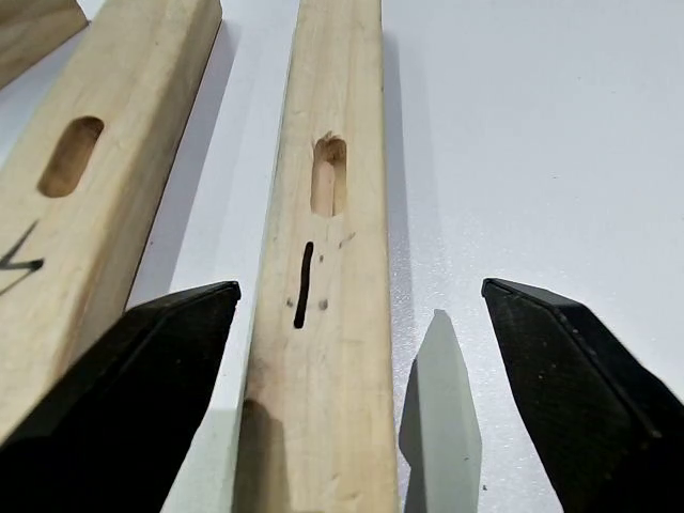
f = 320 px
From where the picture was taken, the surface at [162, 251] is about 5 in away.
Looking through the camera, the surface at [252, 136] is about 6 in away.
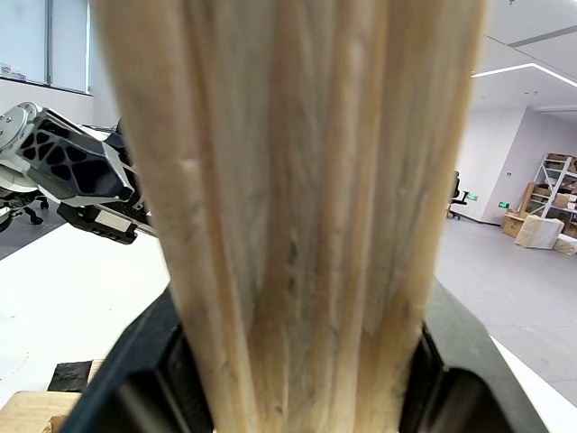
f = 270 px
From where the picture was taken, the surface at [108, 147] is about 6 in away.
Looking through the camera, the surface at [34, 267] is about 15 in away.
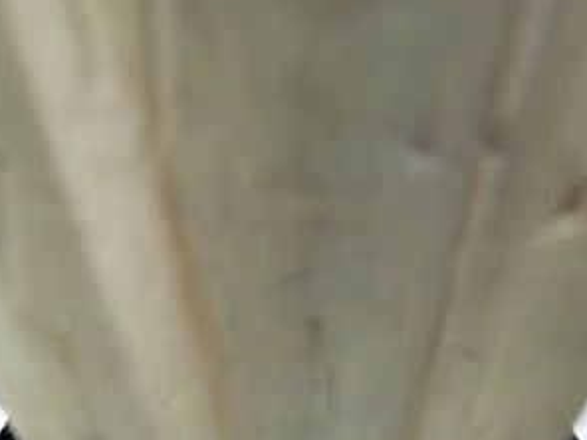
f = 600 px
From where the picture was taken, the surface at [12, 240] is about 2 in away.
Looking through the camera, the surface at [135, 278] is about 2 in away.
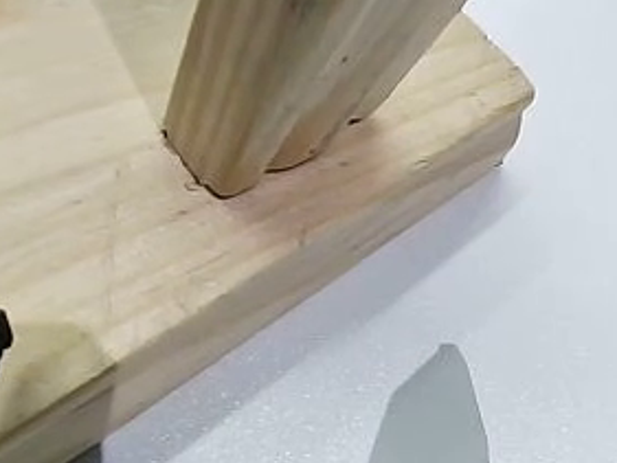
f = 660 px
From where the picture was taken, the surface at [571, 244] is about 6 in away.
Looking through the camera, the surface at [124, 442] is about 5 in away.
